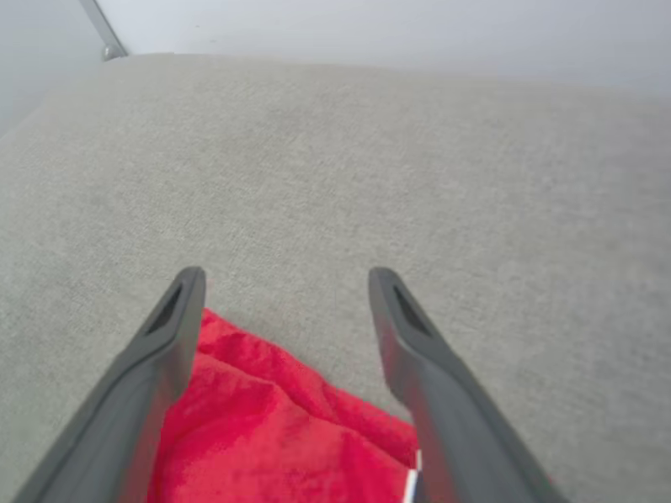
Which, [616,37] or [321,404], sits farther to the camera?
[616,37]

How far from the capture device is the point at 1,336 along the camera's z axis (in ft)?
0.92

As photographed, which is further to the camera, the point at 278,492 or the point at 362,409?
the point at 362,409

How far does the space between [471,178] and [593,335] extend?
127mm

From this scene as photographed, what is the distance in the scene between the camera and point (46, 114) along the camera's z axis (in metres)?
0.50

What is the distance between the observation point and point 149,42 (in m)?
0.84

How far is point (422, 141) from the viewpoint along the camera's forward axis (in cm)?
33.3

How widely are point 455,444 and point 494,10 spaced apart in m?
0.56

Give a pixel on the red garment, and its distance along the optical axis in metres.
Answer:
(282, 463), 0.171 metres

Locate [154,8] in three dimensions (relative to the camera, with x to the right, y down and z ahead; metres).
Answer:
(-0.348, -0.471, 0.748)

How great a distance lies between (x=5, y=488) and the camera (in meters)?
0.22

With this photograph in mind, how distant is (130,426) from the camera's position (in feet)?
0.20

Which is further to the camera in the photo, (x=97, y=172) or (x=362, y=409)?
(x=97, y=172)

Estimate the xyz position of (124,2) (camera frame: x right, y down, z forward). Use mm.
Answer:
(-423, -505, 770)

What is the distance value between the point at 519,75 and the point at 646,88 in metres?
0.13

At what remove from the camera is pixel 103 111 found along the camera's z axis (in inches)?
18.15

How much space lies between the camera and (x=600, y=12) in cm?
45.5
